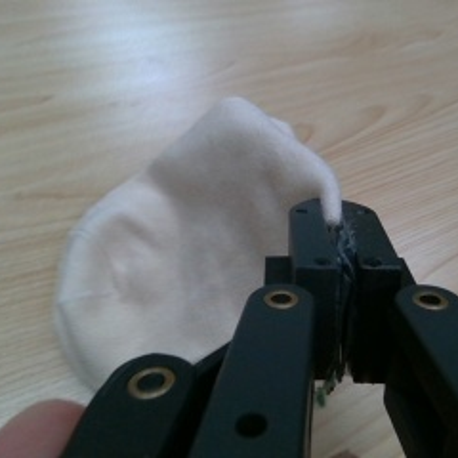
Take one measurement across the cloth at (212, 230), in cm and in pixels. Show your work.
Actual size ≈ 10.2 cm
Opposite edges: (64, 352), (309, 151)
Size in the image = √((309 - 64)² + (352 - 151)²) = 317 px
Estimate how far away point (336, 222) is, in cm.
10.7
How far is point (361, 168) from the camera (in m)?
0.211
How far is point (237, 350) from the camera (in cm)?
6.2
